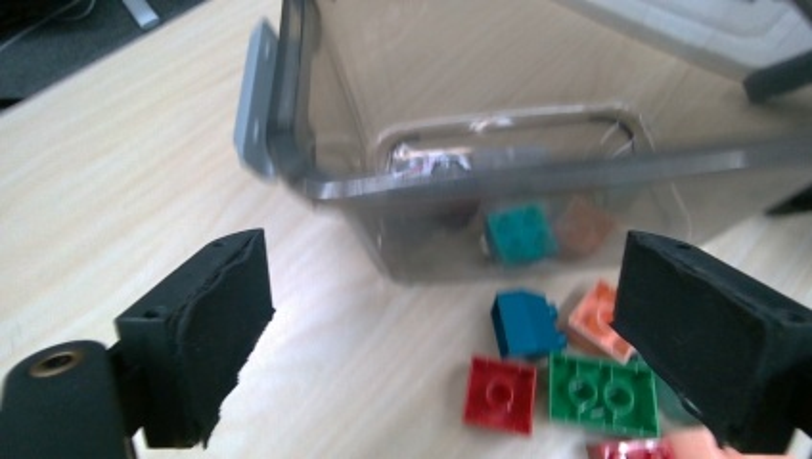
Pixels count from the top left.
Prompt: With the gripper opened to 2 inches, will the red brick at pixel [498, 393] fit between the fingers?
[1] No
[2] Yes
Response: [2]

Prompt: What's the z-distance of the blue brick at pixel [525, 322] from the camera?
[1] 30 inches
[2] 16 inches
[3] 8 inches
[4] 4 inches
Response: [3]

